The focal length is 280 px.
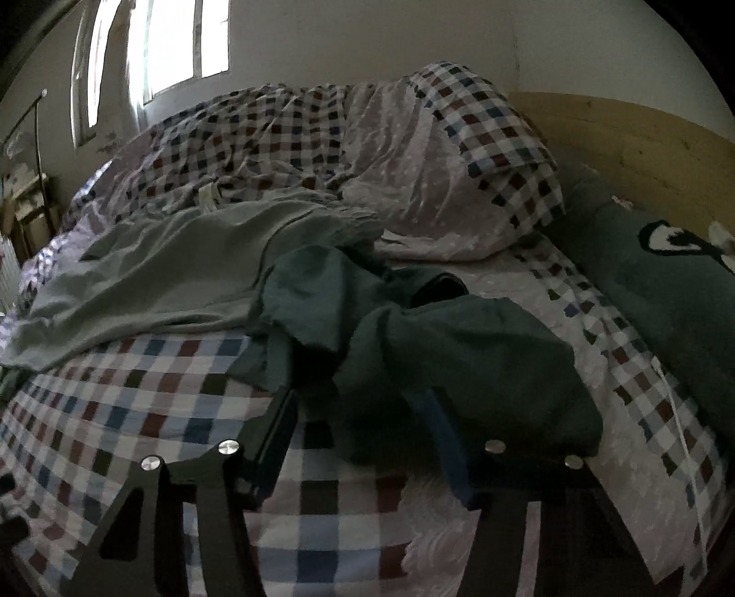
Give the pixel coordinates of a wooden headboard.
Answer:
[619,137]

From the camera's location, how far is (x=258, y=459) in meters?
0.069

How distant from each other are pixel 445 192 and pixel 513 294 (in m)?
0.193

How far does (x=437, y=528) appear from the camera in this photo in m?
0.130

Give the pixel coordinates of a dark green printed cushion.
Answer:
[665,285]

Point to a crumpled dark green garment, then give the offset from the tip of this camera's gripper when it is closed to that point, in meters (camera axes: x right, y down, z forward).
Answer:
[459, 358], offset (0.052, -0.015, 0.020)

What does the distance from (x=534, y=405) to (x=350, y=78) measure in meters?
1.101

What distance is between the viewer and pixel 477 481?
0.061 m

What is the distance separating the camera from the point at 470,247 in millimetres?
380

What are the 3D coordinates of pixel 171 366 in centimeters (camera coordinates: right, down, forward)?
(-19.1, 4.6, 23.4)

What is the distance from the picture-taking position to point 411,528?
0.133 meters

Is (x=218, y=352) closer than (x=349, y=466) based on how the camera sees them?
No

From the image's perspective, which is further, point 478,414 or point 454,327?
point 454,327

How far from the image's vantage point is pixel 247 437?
0.255ft

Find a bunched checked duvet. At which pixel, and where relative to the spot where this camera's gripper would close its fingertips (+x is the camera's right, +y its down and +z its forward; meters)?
[275,137], offset (-0.196, -0.442, 0.387)

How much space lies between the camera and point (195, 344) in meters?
0.260

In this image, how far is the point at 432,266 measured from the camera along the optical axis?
1.227ft

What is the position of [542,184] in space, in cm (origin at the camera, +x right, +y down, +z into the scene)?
(28.7, -21.6, 34.8)

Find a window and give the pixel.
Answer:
(183, 41)

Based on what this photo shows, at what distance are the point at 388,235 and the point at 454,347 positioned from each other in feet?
0.971

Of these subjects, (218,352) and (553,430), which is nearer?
(553,430)

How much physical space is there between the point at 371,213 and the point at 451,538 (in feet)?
1.026

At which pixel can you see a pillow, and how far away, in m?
(459,160), 0.366 m
